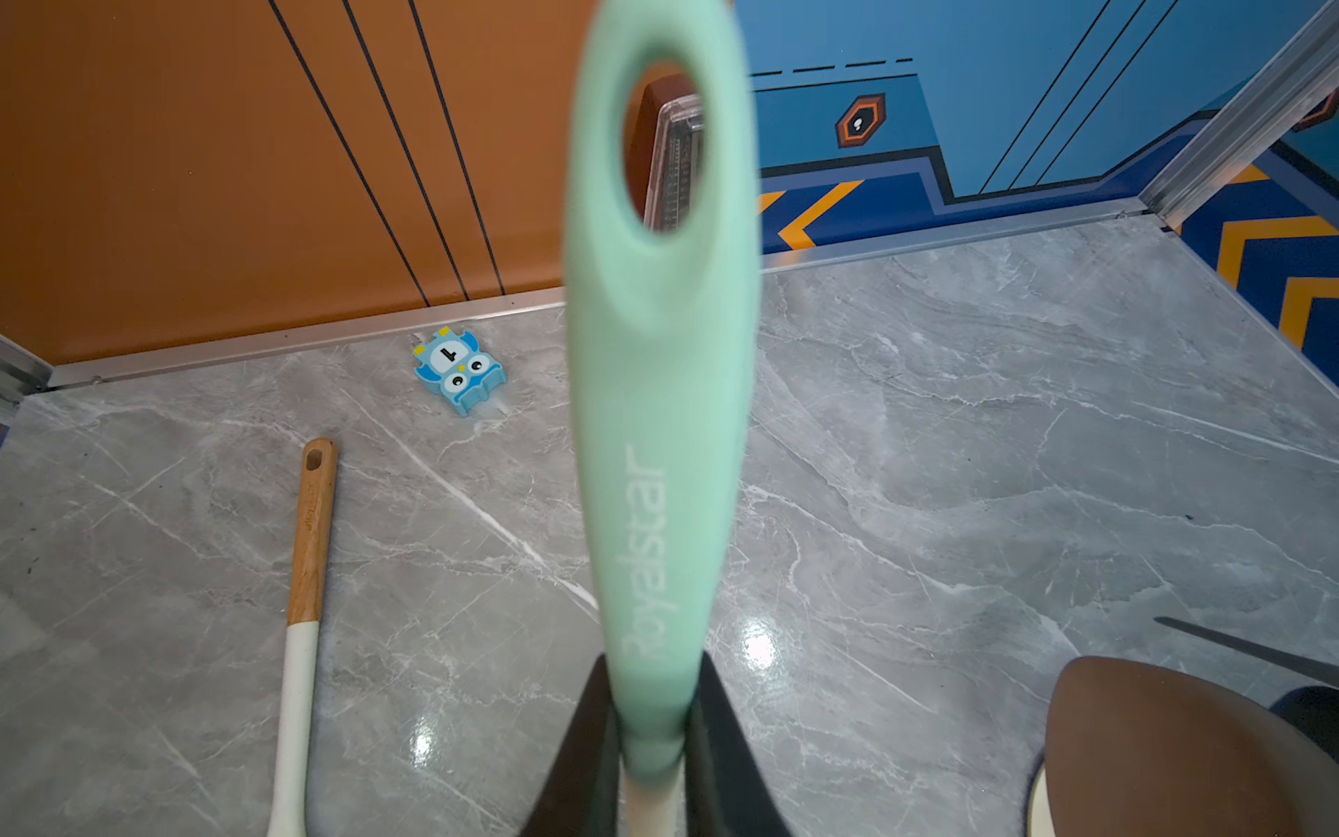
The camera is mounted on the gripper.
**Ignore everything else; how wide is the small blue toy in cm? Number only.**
6.6

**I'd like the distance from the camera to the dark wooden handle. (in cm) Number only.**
34.8

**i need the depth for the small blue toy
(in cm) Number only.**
38.0

